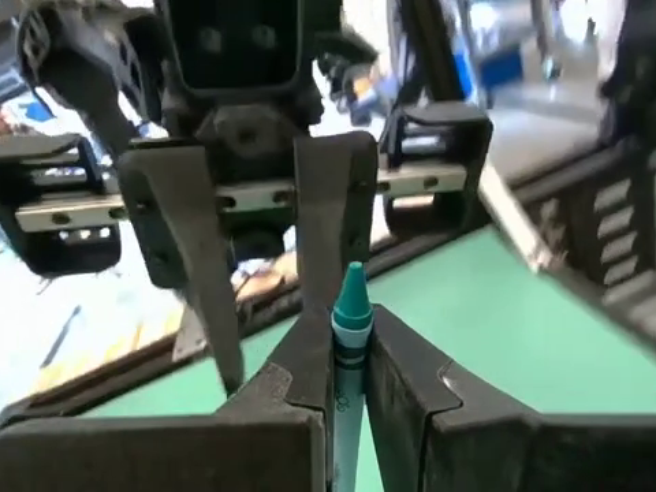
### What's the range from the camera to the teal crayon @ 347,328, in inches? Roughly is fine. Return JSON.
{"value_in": 3}

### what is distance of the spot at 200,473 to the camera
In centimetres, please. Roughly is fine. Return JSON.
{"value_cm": 4}

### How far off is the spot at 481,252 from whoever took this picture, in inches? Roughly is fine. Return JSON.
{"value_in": 22}

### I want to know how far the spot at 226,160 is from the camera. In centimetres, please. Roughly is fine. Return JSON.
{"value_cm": 18}

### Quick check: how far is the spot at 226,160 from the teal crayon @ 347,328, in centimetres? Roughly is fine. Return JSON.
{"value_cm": 12}

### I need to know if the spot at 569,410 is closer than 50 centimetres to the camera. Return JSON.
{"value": true}

